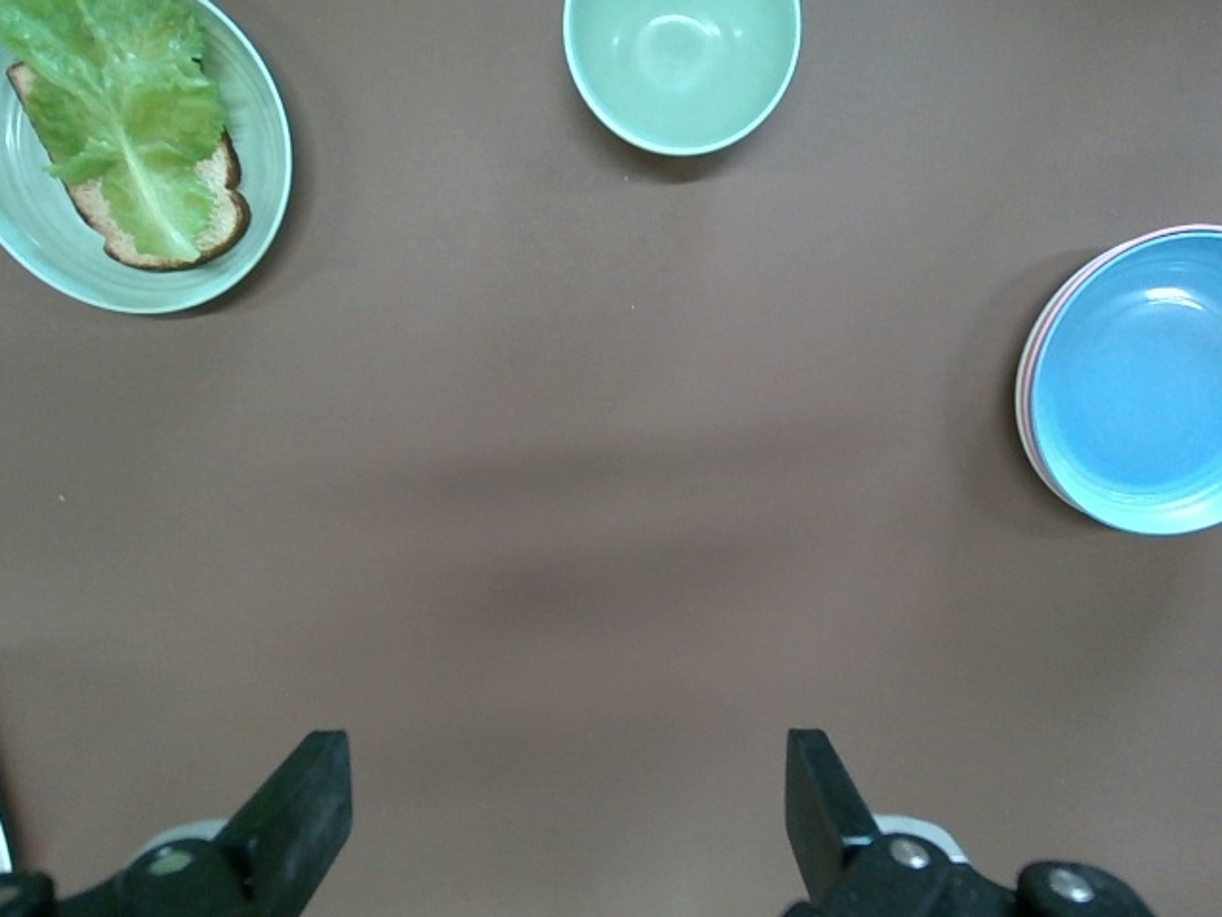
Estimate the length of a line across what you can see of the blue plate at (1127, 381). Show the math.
Physical size ~ 19.2 cm
Edge pixels: (1125, 247), (1125, 530)
Apparent size = 530 - 247 = 283 px
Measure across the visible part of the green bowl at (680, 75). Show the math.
Physical size ~ 12.5 cm
Edge pixels: (573, 78), (791, 78)
Apparent size = 791 - 573 = 218 px
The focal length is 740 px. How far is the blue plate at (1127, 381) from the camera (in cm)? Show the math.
Distance = focal length * physical size / apparent size = 740 * 19.2 / 283 = 50.2 cm
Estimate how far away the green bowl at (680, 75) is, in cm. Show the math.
Distance = focal length * physical size / apparent size = 740 * 12.5 / 218 = 42.4 cm
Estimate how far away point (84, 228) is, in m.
0.47
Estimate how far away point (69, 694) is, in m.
0.54
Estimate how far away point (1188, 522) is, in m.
0.51
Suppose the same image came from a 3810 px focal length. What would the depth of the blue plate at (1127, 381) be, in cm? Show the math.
Distance = focal length * physical size / apparent size = 3810 * 19.2 / 283 = 258.5 cm
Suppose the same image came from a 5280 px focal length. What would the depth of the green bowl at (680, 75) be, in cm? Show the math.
Distance = focal length * physical size / apparent size = 5280 * 12.5 / 218 = 302.8 cm
